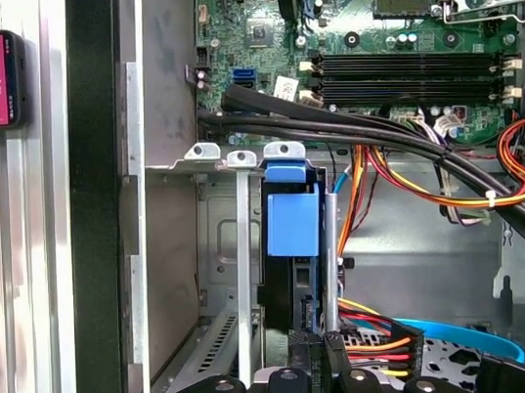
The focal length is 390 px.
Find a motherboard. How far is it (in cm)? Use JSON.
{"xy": [411, 15], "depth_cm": 29.0}
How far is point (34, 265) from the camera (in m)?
0.329
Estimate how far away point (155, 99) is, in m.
0.233
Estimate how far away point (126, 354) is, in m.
0.153
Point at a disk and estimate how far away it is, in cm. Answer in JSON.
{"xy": [293, 225], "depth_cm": 16.1}
